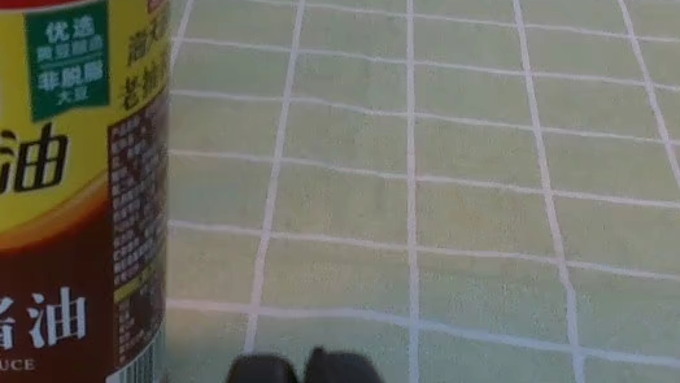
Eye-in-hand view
1. What depth does the camera see the red-label bottle seen at (x=7, y=143) at in cm?
About 19.9 centimeters.
2. Quick sanity check: the surface at (x=109, y=181) more than 40 centimeters out from the camera?
No
3. Ranking the surface at (x=212, y=240) and the surface at (x=554, y=29) by distance from the camera, which comes out farther?
My answer is the surface at (x=554, y=29).
4. Estimate the true distance between the red-label bottle seen at (x=7, y=143) and the surface at (x=554, y=29). (Unit: cm)
Just about 35.8 centimeters.
5. Taking depth into account, what's the distance between the surface at (x=412, y=73) and the surface at (x=537, y=182) in cm?
They're about 7.9 centimeters apart.
6. Depth to the surface at (x=537, y=182), please. (Unit: cm)
About 42.6 centimeters.
7. camera to the surface at (x=397, y=111) distance pls
(Unit: cm)
45.4 centimeters, roughly.
8. Length of the straight line joining the surface at (x=397, y=111) and the surface at (x=109, y=181) in cm?
approx 24.7 centimeters
